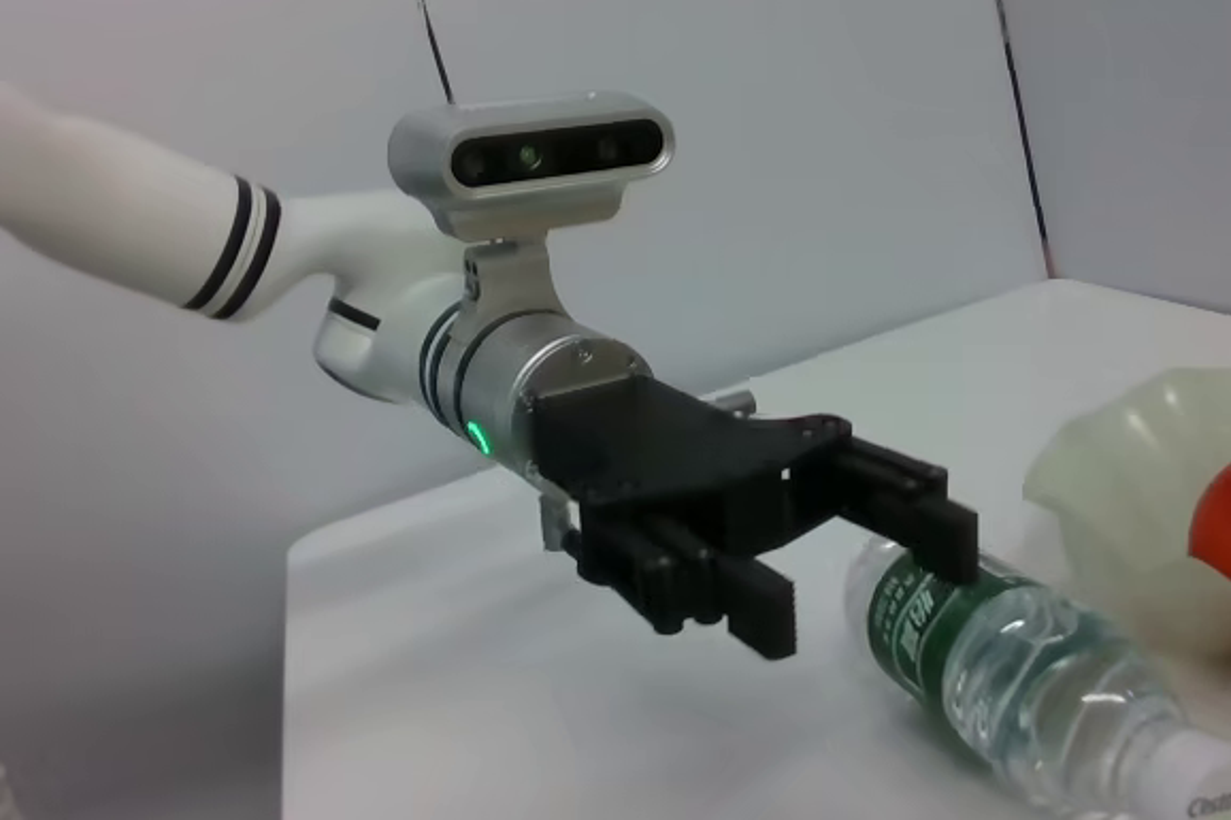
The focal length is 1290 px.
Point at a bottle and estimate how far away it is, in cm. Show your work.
Pixel: (1023, 671)
Edge pixels: (988, 766), (1115, 628)
Size in pixels = √((1115 - 988)² + (766 - 628)²) = 188 px
Actual size ≈ 5.9 cm
Depth = focal length × actual size / size in pixels = 1290 × 5.9 / 188 = 40.5 cm
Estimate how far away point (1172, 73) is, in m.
0.796
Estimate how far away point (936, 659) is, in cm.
43.8
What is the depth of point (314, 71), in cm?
85.7
